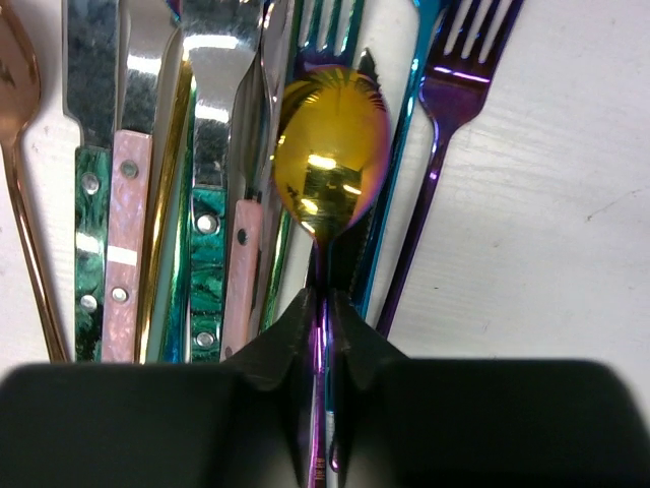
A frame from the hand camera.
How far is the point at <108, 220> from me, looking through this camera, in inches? 5.6 in
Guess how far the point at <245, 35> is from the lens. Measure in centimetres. 12.3 cm
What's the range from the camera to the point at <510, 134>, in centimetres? 14.1 cm
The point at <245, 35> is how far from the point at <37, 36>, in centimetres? 7.0 cm
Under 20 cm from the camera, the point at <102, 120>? yes
